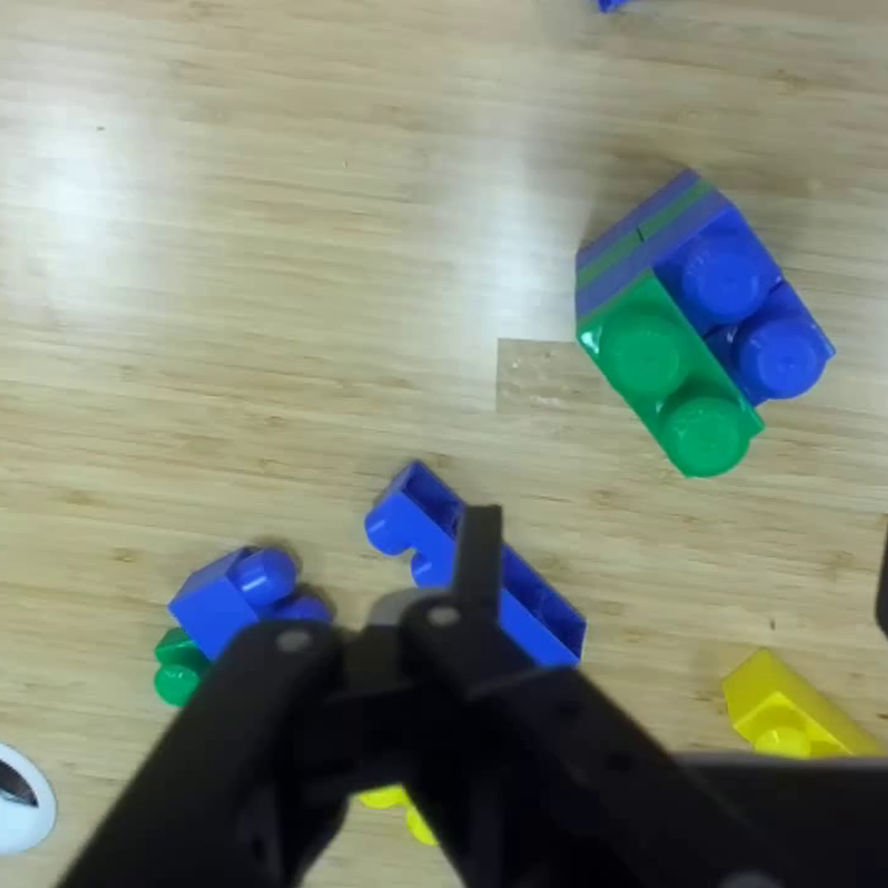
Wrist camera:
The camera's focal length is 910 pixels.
Reading the image from right to left, which do you come to first, the large blue block at <236, 593> or the green block at <641, 343>?
A: the green block B: the large blue block
A

If you sort the large blue block at <236, 593> and the green block at <641, 343> by x ascending, which is at index 0, the green block at <641, 343> or the large blue block at <236, 593>?
A: the green block B: the large blue block
B

If a level laser beam moves downward across the image from its top, which of the green block at <641, 343> or the large blue block at <236, 593> does it cross first?
A: the large blue block B: the green block
B

